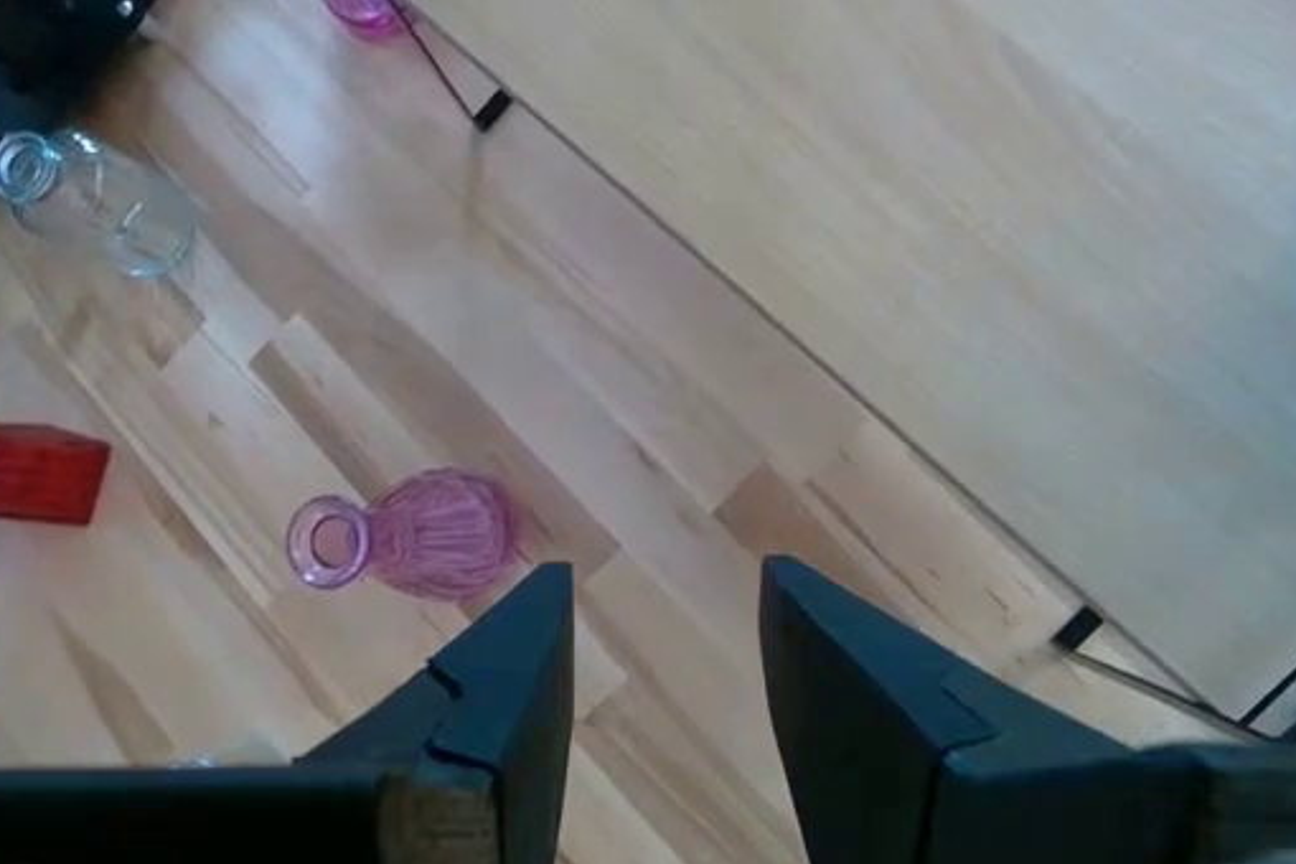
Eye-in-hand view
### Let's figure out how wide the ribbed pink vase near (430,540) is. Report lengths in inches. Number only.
1.9

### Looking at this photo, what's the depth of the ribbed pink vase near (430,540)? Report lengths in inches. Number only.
14.2

